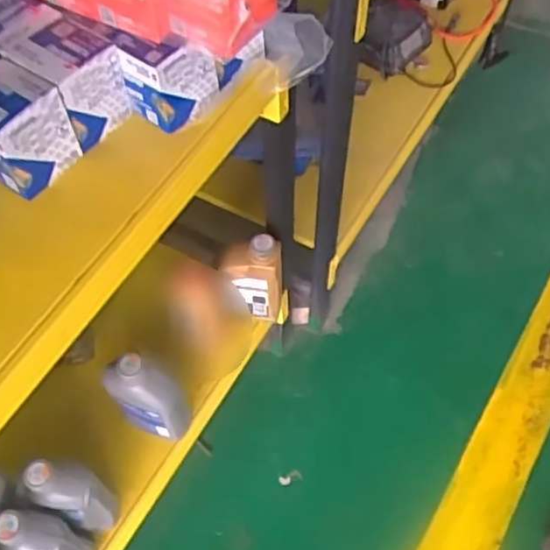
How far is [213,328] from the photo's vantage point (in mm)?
1127

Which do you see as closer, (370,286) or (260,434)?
(260,434)

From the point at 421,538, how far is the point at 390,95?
0.933 m

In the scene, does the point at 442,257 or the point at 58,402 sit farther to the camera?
the point at 442,257

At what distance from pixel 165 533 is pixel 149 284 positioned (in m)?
0.473

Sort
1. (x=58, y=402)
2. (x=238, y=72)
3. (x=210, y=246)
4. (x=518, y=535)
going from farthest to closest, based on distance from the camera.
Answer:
(x=210, y=246), (x=518, y=535), (x=58, y=402), (x=238, y=72)

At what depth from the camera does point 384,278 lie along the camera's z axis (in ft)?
4.933

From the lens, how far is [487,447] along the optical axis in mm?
1335

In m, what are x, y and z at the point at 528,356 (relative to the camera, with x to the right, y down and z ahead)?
(0.529, 0.170, 1.401)

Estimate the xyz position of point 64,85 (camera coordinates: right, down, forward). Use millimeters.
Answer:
(-207, -186, 641)

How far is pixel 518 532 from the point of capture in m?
1.245

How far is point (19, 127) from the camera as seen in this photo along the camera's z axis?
616mm

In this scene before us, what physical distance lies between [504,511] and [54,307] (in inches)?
39.96

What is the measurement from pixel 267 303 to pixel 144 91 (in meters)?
0.517

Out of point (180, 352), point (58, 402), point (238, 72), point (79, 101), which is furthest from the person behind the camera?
point (180, 352)

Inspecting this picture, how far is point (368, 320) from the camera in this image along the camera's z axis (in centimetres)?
147.8

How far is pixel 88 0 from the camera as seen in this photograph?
2.222ft

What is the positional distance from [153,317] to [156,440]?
204mm

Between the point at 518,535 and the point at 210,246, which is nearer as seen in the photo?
the point at 518,535

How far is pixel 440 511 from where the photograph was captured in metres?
1.277

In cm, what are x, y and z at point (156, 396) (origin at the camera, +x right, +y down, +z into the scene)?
(-17.2, 17.5, 94.5)

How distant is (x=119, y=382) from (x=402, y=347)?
74.1 centimetres

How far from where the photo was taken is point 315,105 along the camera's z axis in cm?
137.0
